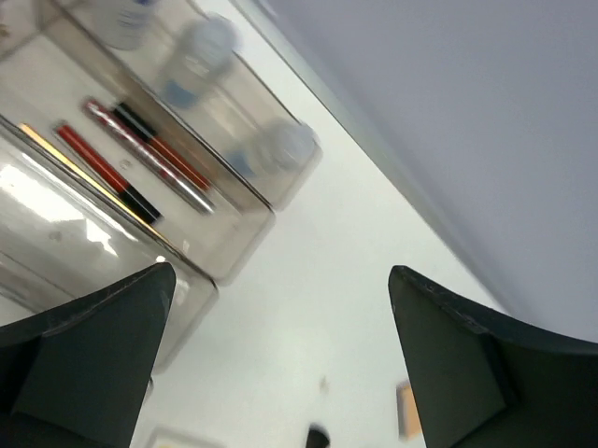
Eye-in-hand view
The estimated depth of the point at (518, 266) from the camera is 23 inches.
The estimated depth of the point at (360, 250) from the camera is 18 inches.
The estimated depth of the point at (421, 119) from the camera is 17 inches.
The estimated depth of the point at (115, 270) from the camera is 12 inches.
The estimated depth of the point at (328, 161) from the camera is 17 inches.
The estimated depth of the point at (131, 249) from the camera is 12 inches.
